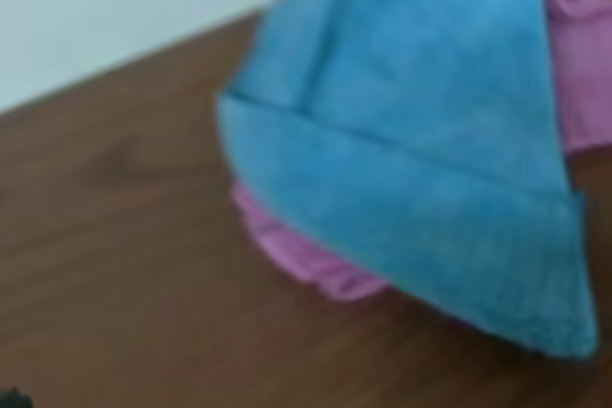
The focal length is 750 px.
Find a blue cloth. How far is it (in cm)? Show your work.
Pixel: (388, 118)
Endpoints: (243, 181), (558, 128)
Size in pixels = sqrt((558 - 243)^2 + (181 - 128)^2) = 319 px
True size: about 13.5 cm
Depth = focal length * true size / size in pixels = 750 * 13.5 / 319 = 31.7 cm
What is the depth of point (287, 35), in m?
0.35
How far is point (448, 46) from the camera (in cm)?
32.9
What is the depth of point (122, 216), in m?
0.36
